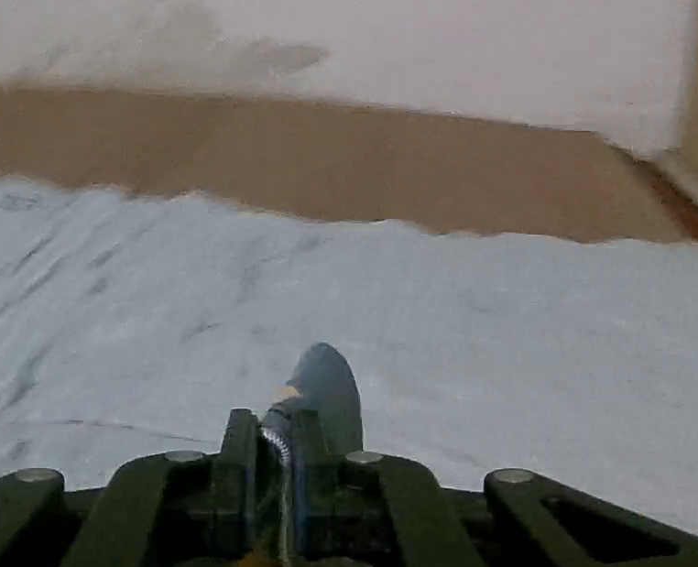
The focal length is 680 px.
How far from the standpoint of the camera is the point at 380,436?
38.9 cm

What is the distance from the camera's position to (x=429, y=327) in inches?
19.48

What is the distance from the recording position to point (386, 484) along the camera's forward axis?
3.72 inches

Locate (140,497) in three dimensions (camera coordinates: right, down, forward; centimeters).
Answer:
(-2.7, 2.9, 8.5)

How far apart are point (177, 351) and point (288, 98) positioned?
1.04 metres

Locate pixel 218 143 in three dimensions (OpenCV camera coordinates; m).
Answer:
(-0.210, -0.227, 1.081)

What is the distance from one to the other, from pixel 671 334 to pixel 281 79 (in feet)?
3.66

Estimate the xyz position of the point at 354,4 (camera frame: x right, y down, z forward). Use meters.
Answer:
(0.019, -0.577, 1.339)

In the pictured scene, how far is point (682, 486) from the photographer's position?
36.0 cm

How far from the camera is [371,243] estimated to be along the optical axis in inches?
23.50

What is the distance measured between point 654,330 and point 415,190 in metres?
0.49

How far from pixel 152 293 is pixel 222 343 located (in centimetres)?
8.7

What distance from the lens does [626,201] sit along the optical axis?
973mm

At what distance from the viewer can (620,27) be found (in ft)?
4.26

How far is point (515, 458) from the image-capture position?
0.38 meters

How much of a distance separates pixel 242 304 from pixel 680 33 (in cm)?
124.9

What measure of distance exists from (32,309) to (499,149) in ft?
2.90

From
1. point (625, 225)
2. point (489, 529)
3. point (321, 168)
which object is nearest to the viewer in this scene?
point (489, 529)

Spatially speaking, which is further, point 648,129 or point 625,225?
point 648,129

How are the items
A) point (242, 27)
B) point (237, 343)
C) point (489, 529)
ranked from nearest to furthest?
point (489, 529)
point (237, 343)
point (242, 27)

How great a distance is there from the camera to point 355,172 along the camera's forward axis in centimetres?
99.9

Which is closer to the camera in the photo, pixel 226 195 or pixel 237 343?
pixel 237 343

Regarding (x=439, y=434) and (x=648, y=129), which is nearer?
(x=439, y=434)
